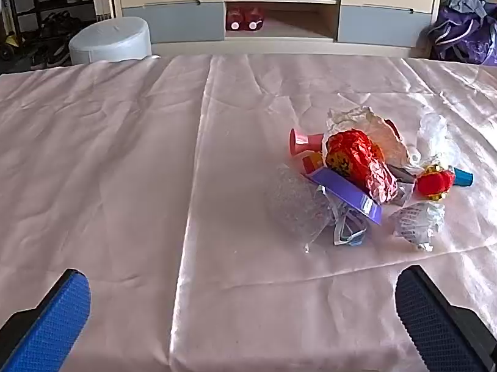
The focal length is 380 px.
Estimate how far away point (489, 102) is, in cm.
50.8
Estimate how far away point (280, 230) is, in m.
0.32
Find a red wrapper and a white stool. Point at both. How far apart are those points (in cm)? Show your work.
Red wrapper: pixel (355, 156), depth ≈ 27.7 cm
White stool: pixel (117, 38), depth ≈ 123.3 cm
Difference across the image ≈ 70.0 cm
Depth difference = 123.3 - 27.7 = 95.6 cm
Straight-line distance = √(difference across the image² + depth difference²) = √(70.0² + 95.6²) = 118.5 cm
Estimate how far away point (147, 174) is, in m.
0.37
